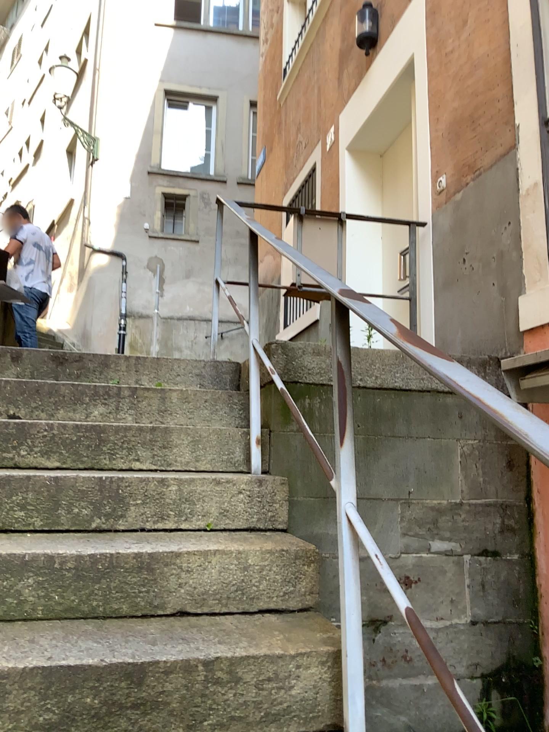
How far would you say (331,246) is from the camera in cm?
341

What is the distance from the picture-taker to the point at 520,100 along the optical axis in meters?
2.65

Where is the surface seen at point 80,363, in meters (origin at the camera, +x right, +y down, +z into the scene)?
(-0.87, 0.00, 2.69)

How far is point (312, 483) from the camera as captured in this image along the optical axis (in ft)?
7.62

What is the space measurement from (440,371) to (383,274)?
4.25m

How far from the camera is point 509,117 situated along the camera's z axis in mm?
2756

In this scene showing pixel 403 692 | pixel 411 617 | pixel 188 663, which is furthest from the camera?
pixel 403 692

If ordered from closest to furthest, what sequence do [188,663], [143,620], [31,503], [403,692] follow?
[188,663] → [143,620] → [31,503] → [403,692]

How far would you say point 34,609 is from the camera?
145 cm

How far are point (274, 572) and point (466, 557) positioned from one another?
1097 mm

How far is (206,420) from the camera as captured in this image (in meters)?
2.45

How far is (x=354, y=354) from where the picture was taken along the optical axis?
2.43 m

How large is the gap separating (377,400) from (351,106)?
10.2 feet

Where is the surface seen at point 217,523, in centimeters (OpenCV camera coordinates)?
(-18, 50, 190)

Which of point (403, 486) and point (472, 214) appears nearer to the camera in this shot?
point (403, 486)

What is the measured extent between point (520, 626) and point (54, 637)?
6.13 ft

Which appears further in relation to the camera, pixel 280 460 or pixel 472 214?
pixel 472 214

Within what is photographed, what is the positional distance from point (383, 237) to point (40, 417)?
3469 mm

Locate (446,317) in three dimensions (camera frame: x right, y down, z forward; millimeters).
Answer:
(923, -252, 3289)

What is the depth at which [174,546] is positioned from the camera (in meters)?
1.60

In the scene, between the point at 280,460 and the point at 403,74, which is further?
the point at 403,74

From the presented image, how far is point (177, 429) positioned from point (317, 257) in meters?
1.59

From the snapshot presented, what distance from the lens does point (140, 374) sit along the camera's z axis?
2.74 metres
